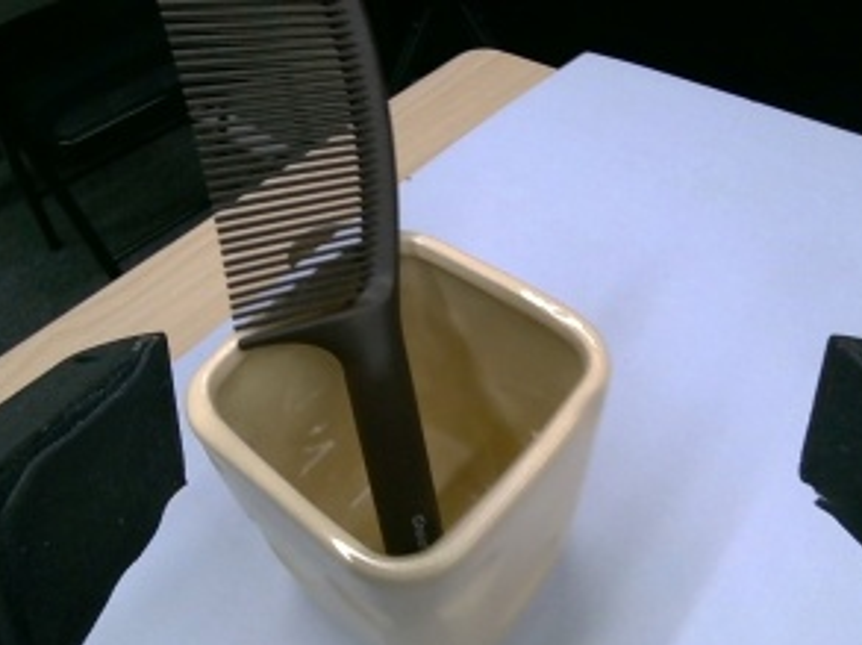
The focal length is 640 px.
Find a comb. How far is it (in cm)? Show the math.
Location: (292, 248)
Opposite edges: (229, 290), (395, 252)
Size in pixels = sqrt((395 - 229)**2 + (290 - 252)**2) = 170 px
Actual size ~ 3.9 cm
Depth = focal length * actual size / size in pixels = 640 * 3.9 / 170 = 14.7 cm
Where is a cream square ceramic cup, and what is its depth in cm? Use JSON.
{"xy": [504, 354], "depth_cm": 19.0}
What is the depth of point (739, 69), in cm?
101.1
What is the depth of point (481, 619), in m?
0.170
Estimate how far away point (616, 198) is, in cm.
36.3
